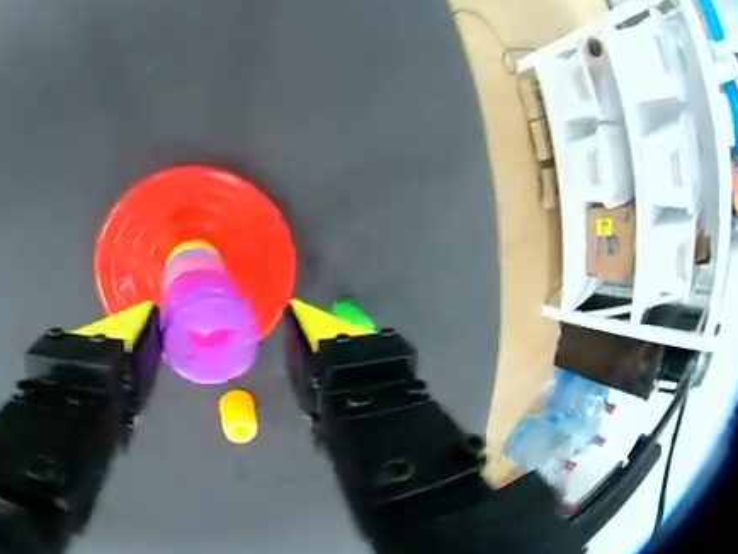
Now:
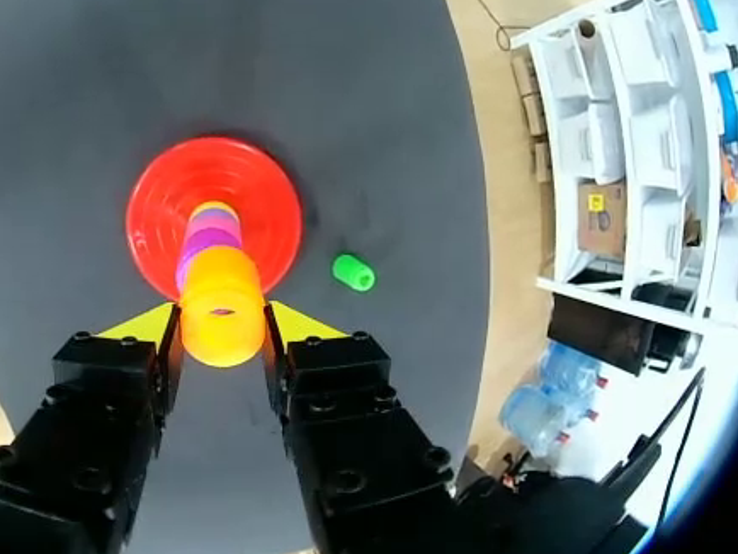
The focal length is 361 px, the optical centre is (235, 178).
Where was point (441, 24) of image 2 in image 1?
[451, 42]
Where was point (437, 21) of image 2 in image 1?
[447, 39]
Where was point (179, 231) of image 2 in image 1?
[156, 272]
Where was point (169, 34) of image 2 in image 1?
[152, 52]
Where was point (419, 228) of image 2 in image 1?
[426, 268]
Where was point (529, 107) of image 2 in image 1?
[536, 132]
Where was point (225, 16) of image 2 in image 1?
[214, 32]
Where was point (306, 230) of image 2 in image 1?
[302, 271]
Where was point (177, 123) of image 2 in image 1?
[158, 150]
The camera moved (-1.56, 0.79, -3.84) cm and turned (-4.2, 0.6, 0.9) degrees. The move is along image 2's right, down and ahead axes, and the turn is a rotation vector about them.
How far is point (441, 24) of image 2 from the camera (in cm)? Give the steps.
Match in image 1: (451, 42)
Lens distortion: too large to triangulate
Depth by eye ≈ 37.3 cm
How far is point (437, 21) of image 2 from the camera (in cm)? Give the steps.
Match in image 1: (447, 39)
Lens distortion: too large to triangulate
Depth by eye ≈ 37.3 cm
